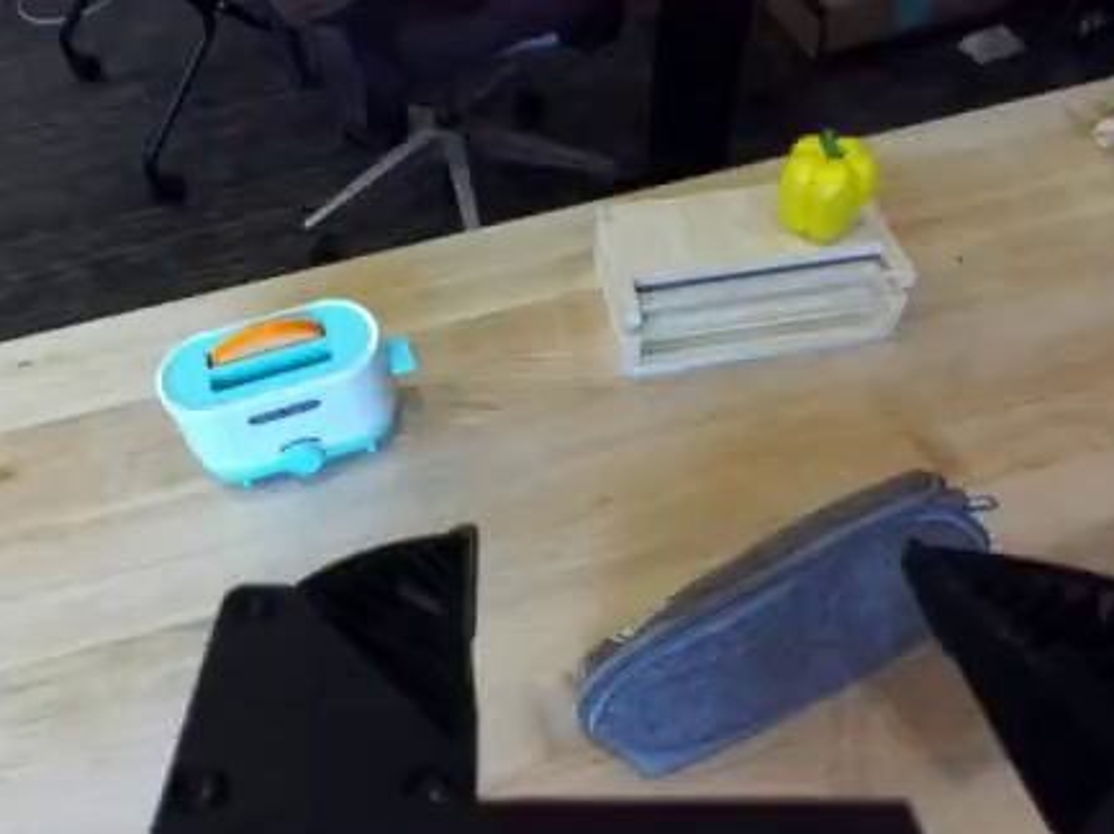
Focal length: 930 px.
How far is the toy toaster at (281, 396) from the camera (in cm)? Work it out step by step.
Real size ≈ 14.4 cm
Edges: (178, 425), (410, 360)
Apparent size = sqrt((410 - 178)^2 + (425 - 360)^2) = 241 px
Depth = focal length * real size / apparent size = 930 * 14.4 / 241 = 55.6 cm
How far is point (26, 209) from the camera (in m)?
2.002
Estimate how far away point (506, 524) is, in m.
0.590
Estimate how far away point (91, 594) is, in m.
0.593
